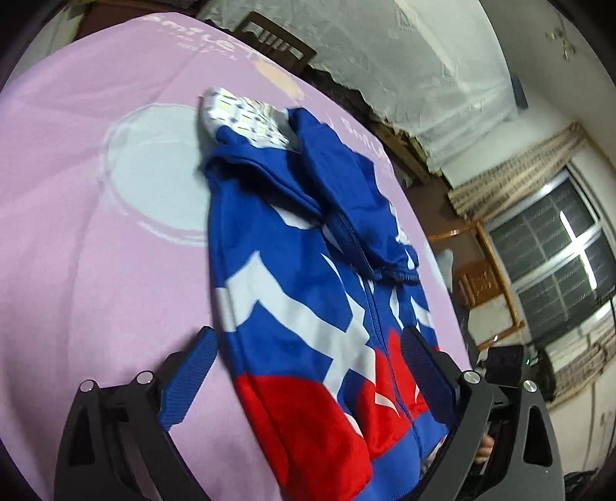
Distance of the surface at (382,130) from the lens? 1215 mm
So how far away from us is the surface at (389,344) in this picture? 218 mm
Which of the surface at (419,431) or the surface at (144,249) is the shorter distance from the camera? The surface at (144,249)
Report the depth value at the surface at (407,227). 513 mm
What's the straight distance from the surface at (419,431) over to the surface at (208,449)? 179 mm
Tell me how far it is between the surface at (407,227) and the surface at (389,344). 368 mm
